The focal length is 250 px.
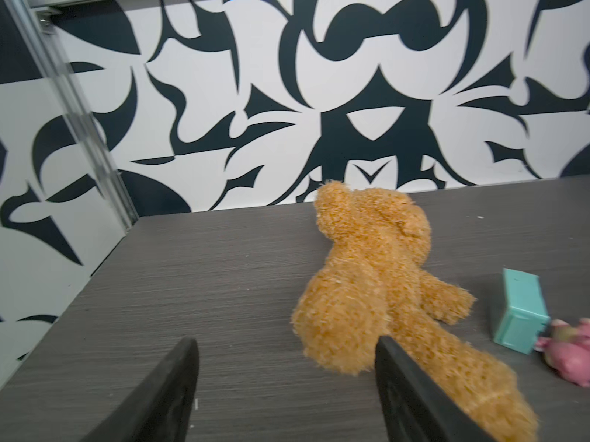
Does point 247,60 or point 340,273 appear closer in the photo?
point 340,273

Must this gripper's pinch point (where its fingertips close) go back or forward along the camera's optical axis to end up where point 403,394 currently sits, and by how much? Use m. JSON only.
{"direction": "back", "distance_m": 0.019}

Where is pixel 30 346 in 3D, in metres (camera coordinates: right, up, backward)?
(-0.420, -0.186, -0.380)

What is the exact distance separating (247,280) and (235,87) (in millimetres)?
353

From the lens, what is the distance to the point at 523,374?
0.27 meters

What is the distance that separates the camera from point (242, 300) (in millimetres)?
364

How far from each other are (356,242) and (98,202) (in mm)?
565

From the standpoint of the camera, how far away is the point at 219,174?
1.871 ft

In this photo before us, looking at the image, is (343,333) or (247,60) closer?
(343,333)

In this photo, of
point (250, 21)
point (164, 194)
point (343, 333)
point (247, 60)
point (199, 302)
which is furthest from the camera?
point (164, 194)

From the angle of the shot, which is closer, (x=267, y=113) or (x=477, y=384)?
(x=477, y=384)

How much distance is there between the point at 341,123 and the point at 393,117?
4.30 inches

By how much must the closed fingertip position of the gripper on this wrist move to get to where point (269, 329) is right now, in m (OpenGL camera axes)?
(-0.028, -0.083, -0.228)

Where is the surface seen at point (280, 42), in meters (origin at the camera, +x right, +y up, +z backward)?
(-0.028, 0.313, -0.448)

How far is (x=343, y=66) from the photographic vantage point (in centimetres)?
47.6

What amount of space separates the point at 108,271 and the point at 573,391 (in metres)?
0.63

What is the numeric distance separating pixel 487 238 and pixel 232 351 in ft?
1.44

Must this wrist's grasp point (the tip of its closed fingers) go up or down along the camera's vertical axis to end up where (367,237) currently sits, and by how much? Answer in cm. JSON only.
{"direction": "up", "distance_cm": 3.0}

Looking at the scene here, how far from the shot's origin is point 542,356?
28.0cm

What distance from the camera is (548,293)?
0.34m

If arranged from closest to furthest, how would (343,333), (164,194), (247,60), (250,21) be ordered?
(343,333) < (250,21) < (247,60) < (164,194)

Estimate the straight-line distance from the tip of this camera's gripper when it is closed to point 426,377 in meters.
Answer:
0.05

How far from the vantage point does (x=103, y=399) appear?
27.1cm

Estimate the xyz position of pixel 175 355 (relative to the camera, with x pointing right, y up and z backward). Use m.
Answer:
(-0.039, -0.041, -0.080)

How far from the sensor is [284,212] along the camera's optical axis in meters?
0.55

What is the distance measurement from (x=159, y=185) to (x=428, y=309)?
0.58m

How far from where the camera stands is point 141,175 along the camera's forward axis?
56.2 cm
